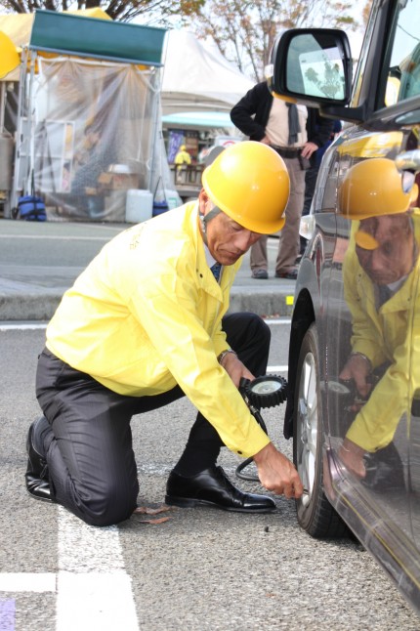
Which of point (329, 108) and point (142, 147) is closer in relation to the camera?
point (329, 108)

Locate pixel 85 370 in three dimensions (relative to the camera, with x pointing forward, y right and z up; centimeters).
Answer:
(371, -44, -19)

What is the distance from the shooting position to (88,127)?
1659 cm

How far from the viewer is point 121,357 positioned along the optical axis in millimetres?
3617

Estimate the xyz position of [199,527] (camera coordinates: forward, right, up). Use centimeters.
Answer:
(368, -4, -74)

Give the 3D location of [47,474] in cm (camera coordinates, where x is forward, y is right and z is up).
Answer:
(396, -61, -59)

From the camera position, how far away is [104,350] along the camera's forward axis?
143 inches

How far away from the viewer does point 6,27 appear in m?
16.9

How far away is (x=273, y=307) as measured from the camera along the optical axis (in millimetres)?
8594

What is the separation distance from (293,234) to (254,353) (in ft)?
17.5

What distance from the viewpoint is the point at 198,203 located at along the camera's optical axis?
3.49 metres

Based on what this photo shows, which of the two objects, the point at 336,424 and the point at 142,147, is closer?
the point at 336,424

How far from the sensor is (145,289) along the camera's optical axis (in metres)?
3.34

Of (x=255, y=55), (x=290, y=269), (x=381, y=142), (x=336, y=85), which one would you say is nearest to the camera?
(x=381, y=142)

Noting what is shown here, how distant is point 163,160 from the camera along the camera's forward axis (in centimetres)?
1762

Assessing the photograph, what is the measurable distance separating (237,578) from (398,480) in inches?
39.1

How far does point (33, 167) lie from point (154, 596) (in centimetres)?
1392

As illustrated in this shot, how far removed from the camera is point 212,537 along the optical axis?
11.7 feet

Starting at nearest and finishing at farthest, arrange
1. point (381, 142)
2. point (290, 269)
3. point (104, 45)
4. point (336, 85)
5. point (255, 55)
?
point (381, 142)
point (336, 85)
point (290, 269)
point (104, 45)
point (255, 55)

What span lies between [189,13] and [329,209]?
23522 mm

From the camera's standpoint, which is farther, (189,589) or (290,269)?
(290,269)

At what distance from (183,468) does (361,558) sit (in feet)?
2.81

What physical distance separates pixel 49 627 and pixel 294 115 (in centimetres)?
686
